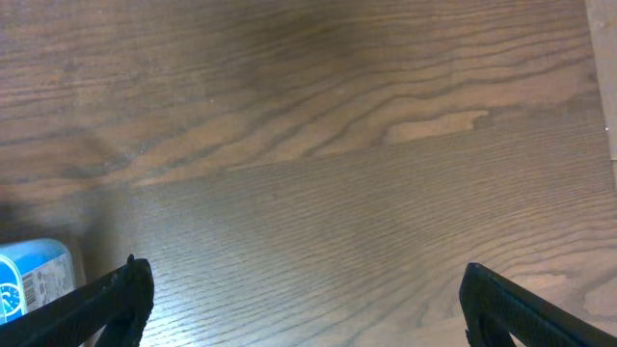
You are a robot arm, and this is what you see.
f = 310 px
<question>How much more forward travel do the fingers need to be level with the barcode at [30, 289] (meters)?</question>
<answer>Around 0.074 meters.</answer>
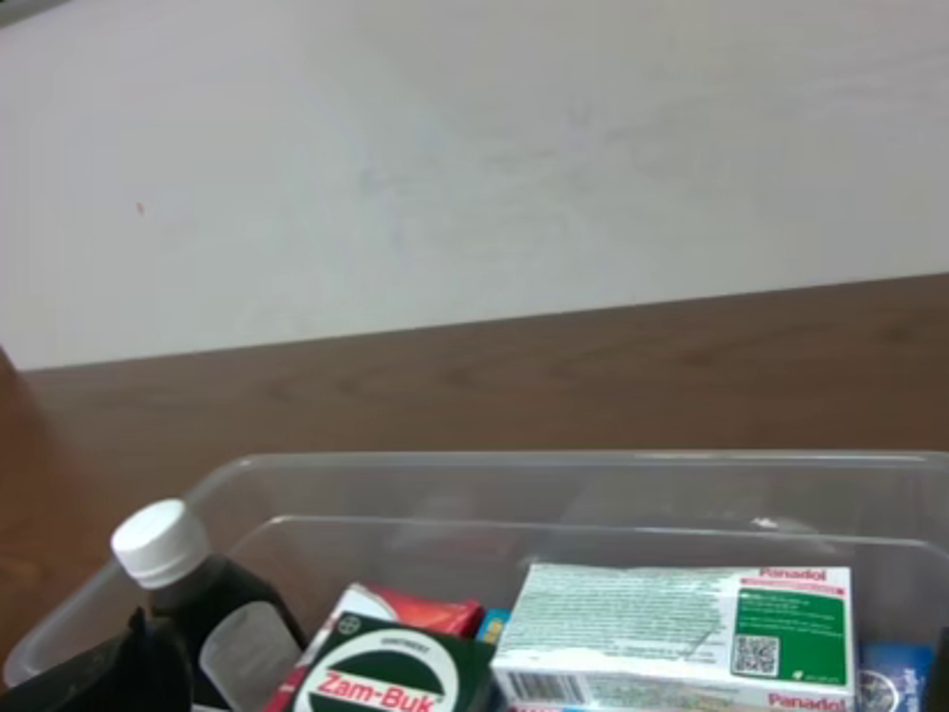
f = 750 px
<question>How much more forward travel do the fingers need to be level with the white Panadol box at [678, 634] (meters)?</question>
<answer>Around 0.120 meters.</answer>
